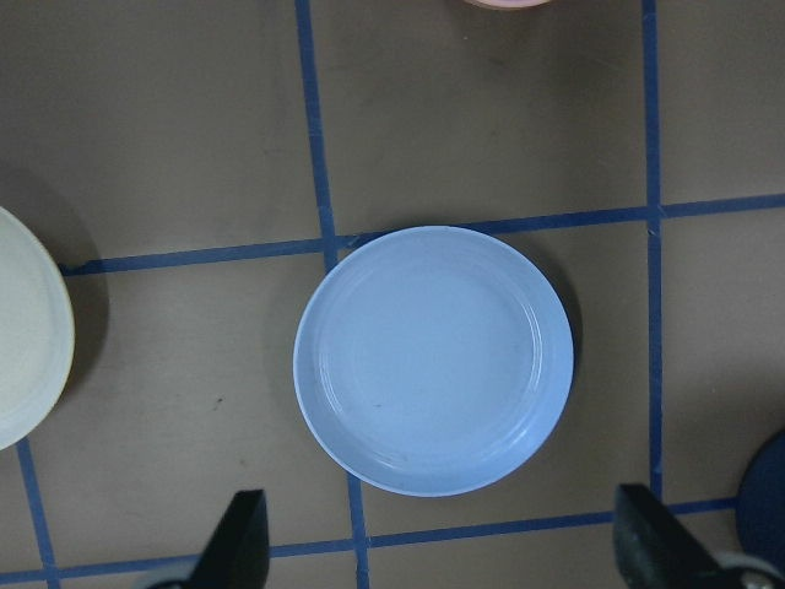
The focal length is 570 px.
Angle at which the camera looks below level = 80 degrees
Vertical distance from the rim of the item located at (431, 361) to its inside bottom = 1.8 cm
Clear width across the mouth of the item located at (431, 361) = 19.3 cm
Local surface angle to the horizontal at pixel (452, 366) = 0 degrees
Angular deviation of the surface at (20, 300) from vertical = 88 degrees
